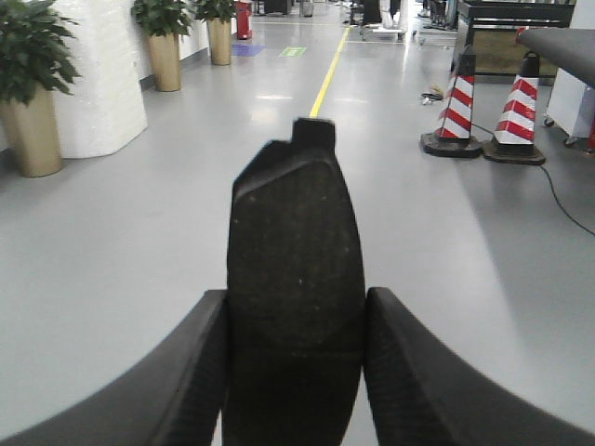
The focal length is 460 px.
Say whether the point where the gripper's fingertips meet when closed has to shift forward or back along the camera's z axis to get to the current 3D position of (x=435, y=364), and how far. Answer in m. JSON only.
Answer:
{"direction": "back", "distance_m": 0.039}

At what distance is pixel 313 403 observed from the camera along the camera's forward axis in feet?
0.613

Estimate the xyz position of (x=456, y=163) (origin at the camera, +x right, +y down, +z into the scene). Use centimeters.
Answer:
(101.2, -29.2, 291.4)

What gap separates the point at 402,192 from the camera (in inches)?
99.78

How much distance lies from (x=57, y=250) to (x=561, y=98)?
3.340 m

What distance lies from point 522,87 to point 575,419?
6.989 feet

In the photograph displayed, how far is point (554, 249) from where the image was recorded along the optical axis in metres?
2.046

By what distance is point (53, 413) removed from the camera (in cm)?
129.3

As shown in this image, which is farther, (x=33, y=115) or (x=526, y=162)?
(x=526, y=162)

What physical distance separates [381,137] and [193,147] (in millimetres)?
1328

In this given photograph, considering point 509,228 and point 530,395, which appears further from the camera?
point 509,228

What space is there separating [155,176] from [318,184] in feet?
8.750

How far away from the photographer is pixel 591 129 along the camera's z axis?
3.061 meters

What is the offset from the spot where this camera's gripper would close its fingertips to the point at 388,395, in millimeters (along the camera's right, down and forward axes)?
(19, 9, -23)

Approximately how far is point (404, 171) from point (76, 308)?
1923 millimetres

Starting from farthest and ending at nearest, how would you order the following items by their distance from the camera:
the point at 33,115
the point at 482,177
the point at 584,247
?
the point at 482,177 → the point at 33,115 → the point at 584,247

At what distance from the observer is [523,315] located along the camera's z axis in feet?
5.462

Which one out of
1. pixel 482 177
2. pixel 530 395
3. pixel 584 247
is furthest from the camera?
pixel 482 177

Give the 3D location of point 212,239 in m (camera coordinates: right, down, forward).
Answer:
(-0.379, 0.138, 2.090)

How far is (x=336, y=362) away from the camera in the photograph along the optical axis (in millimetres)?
181

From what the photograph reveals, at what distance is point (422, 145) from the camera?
3.131 metres

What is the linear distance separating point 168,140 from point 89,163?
56.0 centimetres

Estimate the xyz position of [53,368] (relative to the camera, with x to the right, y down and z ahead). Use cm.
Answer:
(-74.9, 49.4, 143.5)

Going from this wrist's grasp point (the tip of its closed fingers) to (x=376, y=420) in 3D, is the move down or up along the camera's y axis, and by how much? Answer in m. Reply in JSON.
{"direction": "down", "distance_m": 0.037}

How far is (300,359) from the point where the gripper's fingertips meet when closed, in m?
0.067

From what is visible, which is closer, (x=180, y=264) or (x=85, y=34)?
(x=180, y=264)

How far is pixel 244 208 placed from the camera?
17.9 cm
